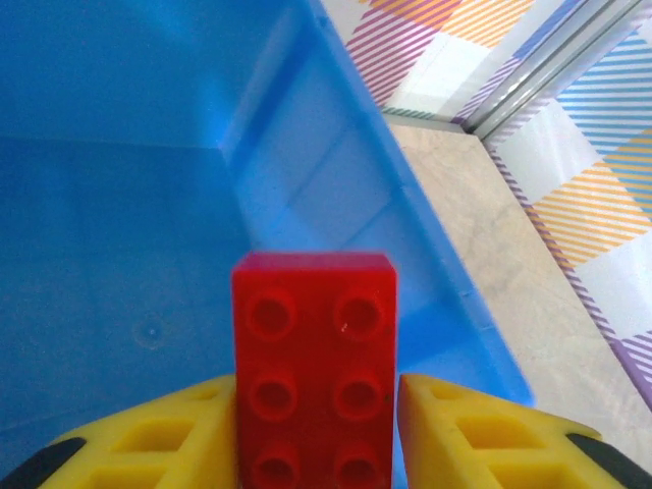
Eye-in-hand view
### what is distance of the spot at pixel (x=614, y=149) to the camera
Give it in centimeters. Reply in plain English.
Seen from the camera, the spot at pixel (x=614, y=149) lies at a depth of 41.4 centimeters.

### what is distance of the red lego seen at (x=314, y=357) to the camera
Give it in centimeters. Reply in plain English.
The z-distance from the camera to the red lego seen at (x=314, y=357) is 7.4 centimeters.

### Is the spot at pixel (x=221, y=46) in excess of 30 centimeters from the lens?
No

